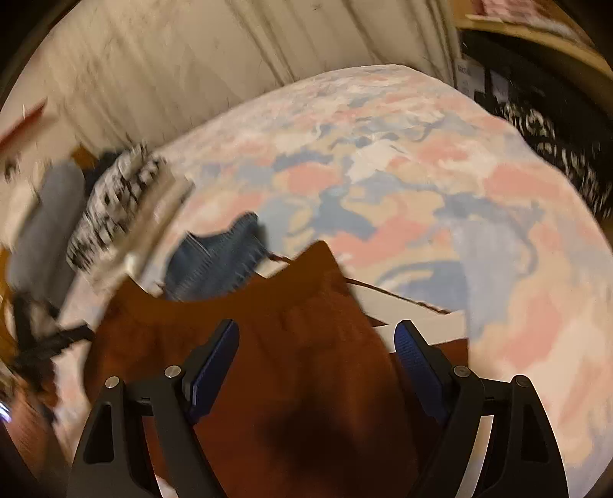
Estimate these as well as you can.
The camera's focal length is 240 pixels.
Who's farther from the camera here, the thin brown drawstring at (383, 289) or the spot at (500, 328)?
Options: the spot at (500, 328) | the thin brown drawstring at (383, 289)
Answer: the thin brown drawstring at (383, 289)
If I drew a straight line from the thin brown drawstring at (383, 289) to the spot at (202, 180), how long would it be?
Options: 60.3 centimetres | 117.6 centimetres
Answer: 60.3 centimetres
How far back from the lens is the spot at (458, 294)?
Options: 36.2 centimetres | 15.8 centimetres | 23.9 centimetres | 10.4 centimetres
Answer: 23.9 centimetres
